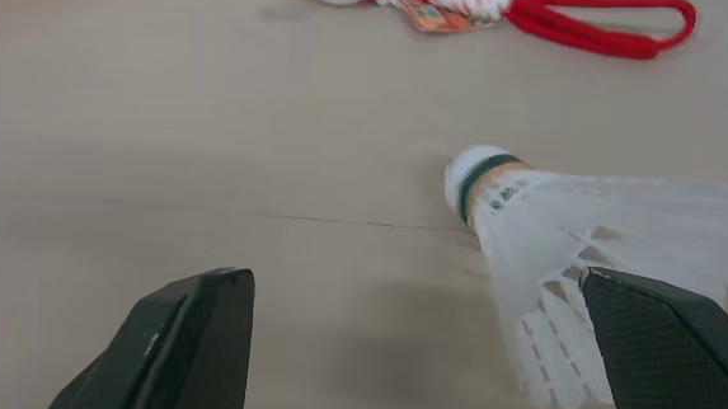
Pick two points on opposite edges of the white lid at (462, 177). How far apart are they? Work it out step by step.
Actual size ≈ 2.3 cm
Edges: (446, 197), (490, 145)
Size in the image = √((490 − 446)² + (197 − 145)²) = 68 px
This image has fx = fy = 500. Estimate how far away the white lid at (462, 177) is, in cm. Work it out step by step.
Depth = focal length × actual size ÷ size in the image = 500 × 2.3 ÷ 68 = 16.9 cm
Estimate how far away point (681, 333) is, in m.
0.070
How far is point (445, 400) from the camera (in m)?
0.115
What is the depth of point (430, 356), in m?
0.126
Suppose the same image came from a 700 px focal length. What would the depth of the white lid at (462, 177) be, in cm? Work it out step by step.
Depth = focal length × actual size ÷ size in the image = 700 × 2.3 ÷ 68 = 23.7 cm
